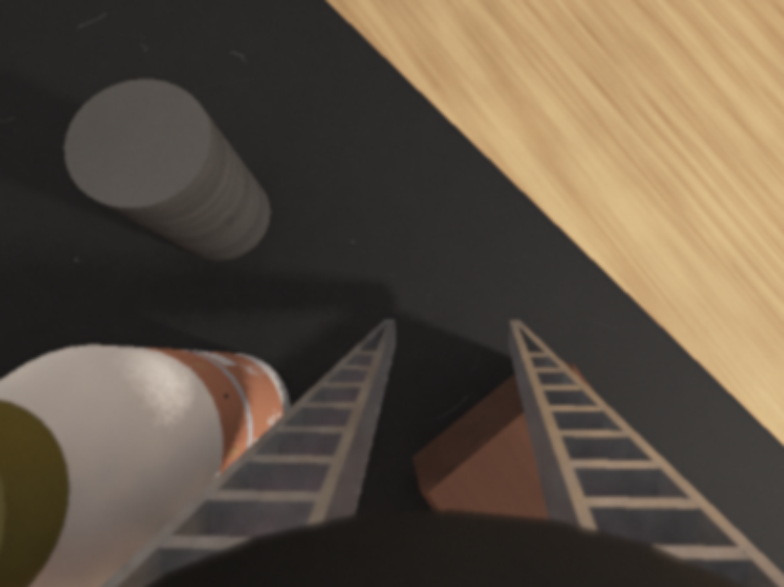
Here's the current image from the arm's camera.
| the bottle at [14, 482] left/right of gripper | left |
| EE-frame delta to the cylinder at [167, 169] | left: 7.6 centimetres / up: 5.6 centimetres / back: 2.7 centimetres |
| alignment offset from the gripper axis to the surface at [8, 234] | left: 17.0 centimetres / up: 2.6 centimetres |
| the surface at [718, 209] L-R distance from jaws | right: 11.7 centimetres |
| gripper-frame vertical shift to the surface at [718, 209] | up: 3.2 centimetres |
